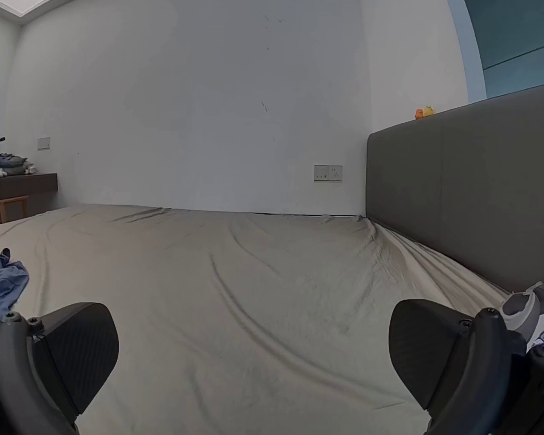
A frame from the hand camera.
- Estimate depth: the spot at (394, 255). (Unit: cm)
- 78.4 cm
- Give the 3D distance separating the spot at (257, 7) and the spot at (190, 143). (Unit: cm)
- 102.2 cm
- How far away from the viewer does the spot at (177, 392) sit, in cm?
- 26.3 cm
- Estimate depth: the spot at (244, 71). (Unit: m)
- 1.295 m
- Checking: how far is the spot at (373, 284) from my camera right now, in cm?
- 58.6 cm
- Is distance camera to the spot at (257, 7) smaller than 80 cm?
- Nope
